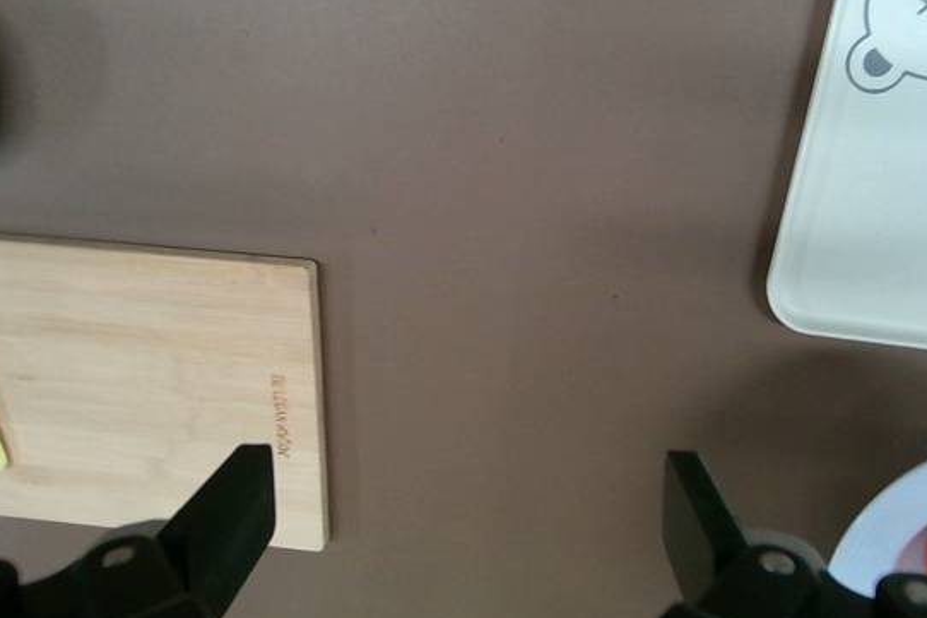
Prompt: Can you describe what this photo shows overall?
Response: A wrist or gripper camera looks down at a plain brownish surface, with two black gripper fingers at the bottom. A light wooden board lies on the left, and a white tray with a cartoon animal drawing is at the upper right. Part of a round white item with a pink area shows at the lower right.

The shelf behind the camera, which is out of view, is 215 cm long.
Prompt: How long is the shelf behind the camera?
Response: 215 cm

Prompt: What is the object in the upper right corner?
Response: A white tray with a cartoon drawing

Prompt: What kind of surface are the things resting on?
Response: They are resting on a plain, smooth, brownish-grey surface.

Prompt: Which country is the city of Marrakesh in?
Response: Morocco

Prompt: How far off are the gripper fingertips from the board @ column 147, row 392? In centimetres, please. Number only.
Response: 41.4

